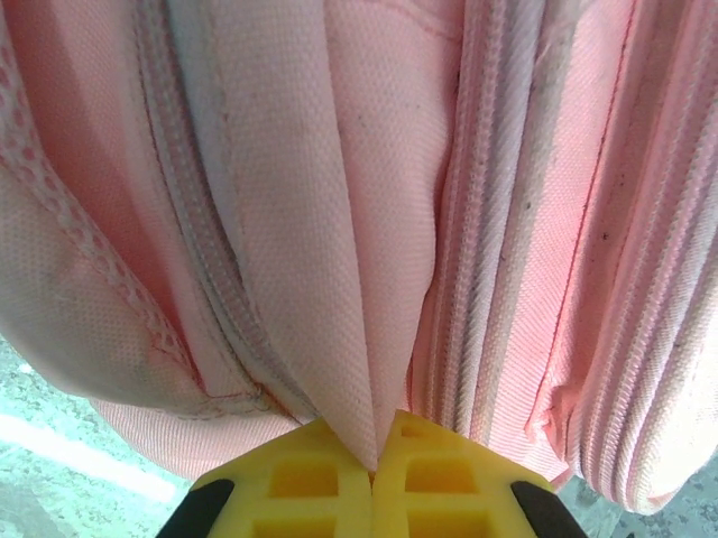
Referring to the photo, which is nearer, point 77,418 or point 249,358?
point 249,358

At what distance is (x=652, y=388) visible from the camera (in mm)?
91

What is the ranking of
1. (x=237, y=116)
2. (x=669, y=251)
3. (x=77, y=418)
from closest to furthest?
(x=237, y=116) < (x=669, y=251) < (x=77, y=418)

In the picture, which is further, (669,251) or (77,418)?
(77,418)

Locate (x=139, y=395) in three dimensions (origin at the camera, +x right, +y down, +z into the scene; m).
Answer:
(-0.046, 0.026, 0.089)

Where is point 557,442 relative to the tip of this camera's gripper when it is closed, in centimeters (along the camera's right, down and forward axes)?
(4.8, 0.9, 1.9)

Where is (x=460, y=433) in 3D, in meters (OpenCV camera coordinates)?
(0.022, 0.038, 0.101)

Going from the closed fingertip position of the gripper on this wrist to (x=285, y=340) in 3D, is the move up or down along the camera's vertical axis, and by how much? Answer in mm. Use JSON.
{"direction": "up", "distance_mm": 23}

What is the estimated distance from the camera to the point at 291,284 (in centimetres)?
7.0

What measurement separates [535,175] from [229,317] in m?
0.063

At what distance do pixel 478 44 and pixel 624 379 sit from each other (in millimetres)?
74

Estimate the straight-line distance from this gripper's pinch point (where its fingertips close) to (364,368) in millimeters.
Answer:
26

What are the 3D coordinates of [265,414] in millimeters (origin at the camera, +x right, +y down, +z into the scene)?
(-22, 32, 97)

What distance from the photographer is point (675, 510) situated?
0.707 meters

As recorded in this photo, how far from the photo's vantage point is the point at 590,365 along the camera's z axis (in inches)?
3.93

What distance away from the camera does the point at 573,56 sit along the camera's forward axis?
0.237ft

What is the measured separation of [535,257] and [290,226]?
51mm

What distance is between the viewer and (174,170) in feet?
0.235

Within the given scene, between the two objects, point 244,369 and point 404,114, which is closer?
point 404,114

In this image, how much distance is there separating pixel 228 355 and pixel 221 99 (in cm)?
5.1

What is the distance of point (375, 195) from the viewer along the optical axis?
0.229 feet

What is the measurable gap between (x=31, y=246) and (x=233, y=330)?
0.036 m

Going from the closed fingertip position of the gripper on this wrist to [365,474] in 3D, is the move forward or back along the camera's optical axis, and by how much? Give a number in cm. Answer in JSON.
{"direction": "back", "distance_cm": 2.8}

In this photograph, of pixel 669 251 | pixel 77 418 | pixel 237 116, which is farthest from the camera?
pixel 77 418

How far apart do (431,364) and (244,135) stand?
0.062 meters

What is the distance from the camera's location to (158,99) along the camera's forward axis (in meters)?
0.067

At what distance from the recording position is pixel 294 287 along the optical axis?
7.0 cm
